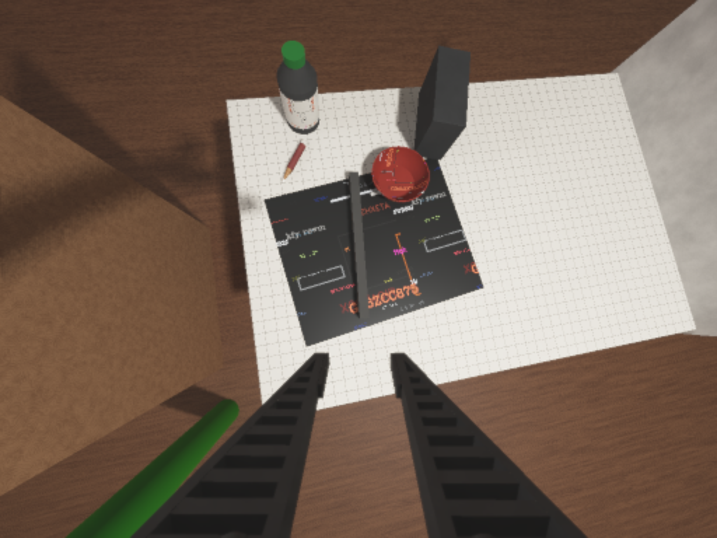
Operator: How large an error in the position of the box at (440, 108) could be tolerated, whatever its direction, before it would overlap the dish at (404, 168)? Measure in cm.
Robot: 1.5 cm
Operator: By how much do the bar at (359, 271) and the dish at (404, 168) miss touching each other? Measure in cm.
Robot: 2.3 cm
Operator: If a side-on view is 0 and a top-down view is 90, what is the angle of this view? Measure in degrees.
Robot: 80°
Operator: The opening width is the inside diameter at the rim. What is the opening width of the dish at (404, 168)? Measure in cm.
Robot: 9.6 cm
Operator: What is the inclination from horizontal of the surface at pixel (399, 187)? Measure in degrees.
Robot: 0°
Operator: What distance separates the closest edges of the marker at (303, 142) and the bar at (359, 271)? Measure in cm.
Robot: 9.1 cm
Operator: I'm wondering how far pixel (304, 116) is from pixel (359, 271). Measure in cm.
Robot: 26.6 cm
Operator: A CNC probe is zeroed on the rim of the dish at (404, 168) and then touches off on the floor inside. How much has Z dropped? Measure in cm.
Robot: 3.3 cm
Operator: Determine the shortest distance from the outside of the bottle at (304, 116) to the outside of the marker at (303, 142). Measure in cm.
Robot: 1.4 cm
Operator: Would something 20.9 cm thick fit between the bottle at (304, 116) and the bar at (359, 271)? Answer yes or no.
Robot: no
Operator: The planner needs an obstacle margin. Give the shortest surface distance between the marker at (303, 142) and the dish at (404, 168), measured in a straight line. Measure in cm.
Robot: 12.5 cm
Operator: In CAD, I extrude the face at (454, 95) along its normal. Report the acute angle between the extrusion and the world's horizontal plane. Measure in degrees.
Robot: 90°
